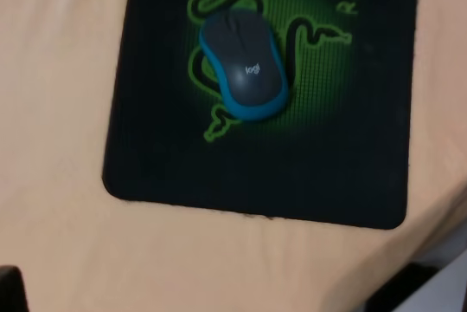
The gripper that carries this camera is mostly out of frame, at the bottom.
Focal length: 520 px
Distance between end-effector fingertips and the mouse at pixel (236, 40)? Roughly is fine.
0.31 metres
